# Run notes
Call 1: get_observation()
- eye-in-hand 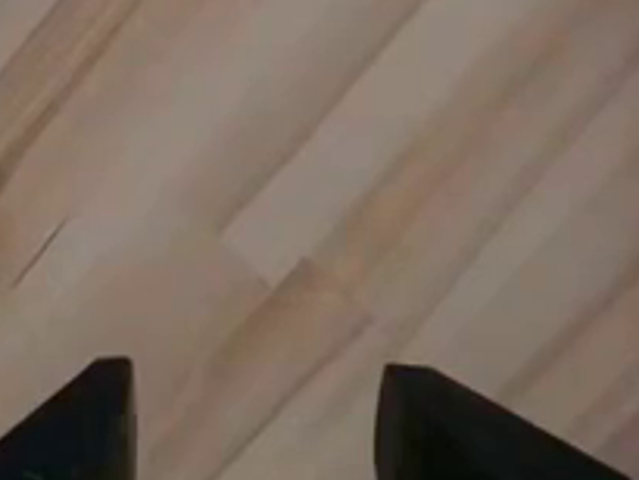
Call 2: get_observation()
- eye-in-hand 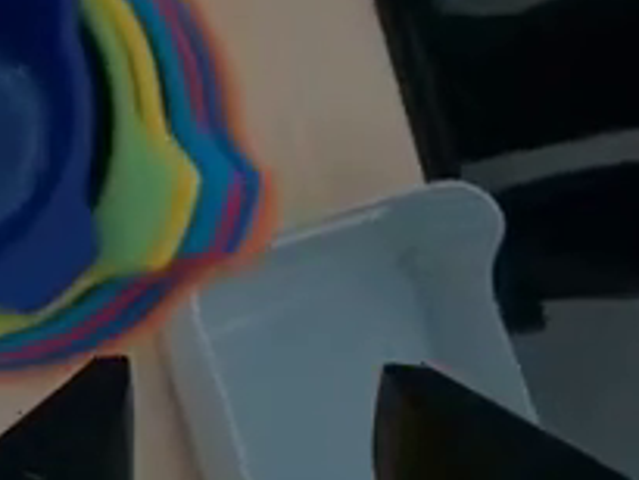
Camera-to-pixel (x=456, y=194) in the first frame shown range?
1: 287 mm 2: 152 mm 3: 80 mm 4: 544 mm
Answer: 1
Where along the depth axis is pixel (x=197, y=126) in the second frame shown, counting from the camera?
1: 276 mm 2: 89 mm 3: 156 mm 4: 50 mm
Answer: 3
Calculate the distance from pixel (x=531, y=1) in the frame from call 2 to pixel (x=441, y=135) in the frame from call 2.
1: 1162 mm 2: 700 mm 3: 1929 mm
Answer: 1
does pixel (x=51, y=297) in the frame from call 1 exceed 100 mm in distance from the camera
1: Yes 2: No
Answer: 1
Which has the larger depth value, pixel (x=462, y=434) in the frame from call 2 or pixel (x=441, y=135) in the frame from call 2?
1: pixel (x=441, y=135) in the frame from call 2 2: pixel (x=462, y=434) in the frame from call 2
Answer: 1
